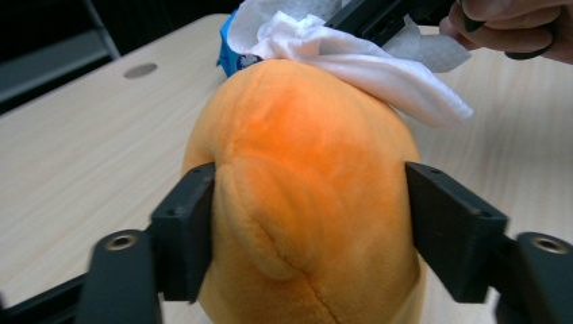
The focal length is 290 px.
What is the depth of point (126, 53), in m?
1.770
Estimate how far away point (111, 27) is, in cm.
166.8
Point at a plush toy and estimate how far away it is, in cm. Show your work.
Location: (308, 145)
Edge pixels: (215, 191), (406, 191)
Size in pixels = 406 - 215 = 191 px
True size ~ 5.7 cm
Distance from the camera = focal length * true size / size in pixels = 290 * 5.7 / 191 = 8.7 cm
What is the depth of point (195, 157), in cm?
9.8
